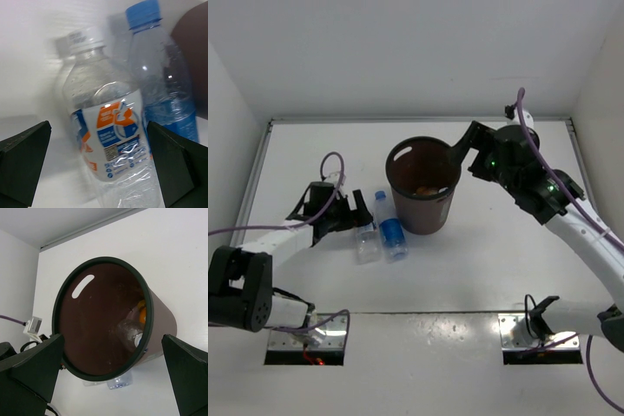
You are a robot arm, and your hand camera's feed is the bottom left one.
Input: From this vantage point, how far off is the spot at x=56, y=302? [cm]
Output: 32.6 centimetres from the camera.
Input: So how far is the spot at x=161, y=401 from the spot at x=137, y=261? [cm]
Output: Roughly 40.0 centimetres.
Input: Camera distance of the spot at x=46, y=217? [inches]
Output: I'd say 27.9 inches.
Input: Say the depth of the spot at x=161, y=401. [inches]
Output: About 16.2 inches.
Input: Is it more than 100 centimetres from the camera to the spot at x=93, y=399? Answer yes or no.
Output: No.
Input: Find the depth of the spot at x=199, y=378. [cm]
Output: The spot at x=199, y=378 sits about 8.1 centimetres away.
